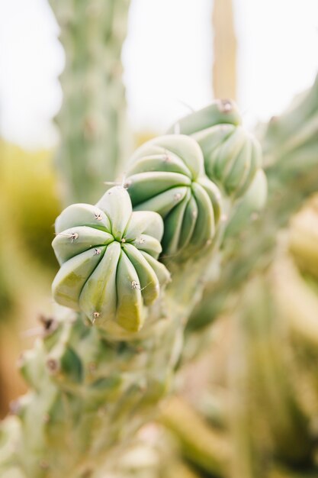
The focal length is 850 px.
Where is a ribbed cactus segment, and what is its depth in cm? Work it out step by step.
Pixel: (108, 261)
Edge pixels: (104, 195), (116, 330)
Apparent size = √((116 - 104)² + (330 - 195)²) = 136 px
Physical size ≈ 6.0 cm
Distance = focal length · physical size / apparent size = 850 · 6.0 / 136 = 37.5 cm
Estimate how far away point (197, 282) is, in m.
0.486
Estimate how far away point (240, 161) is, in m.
0.450
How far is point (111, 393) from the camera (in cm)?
47.8
